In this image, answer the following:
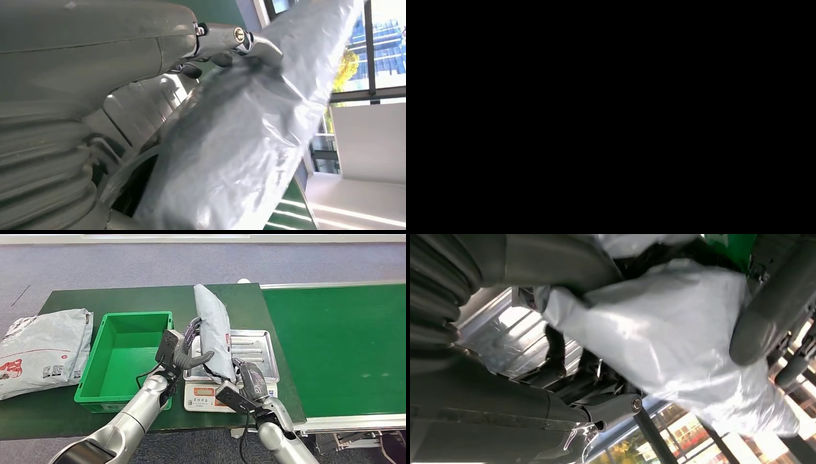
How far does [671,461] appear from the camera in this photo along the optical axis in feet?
9.316

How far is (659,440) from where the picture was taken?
9.772 feet

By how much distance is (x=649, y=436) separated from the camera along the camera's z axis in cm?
304.1

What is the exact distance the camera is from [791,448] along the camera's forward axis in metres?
2.422

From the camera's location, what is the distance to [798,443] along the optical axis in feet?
7.877
